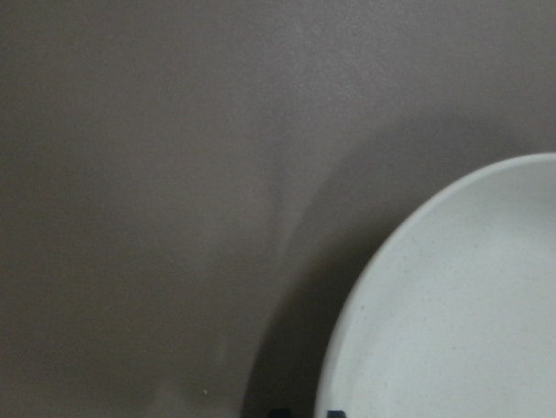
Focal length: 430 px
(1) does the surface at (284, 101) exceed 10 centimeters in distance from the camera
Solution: Yes
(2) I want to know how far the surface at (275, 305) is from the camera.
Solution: 6.2 inches
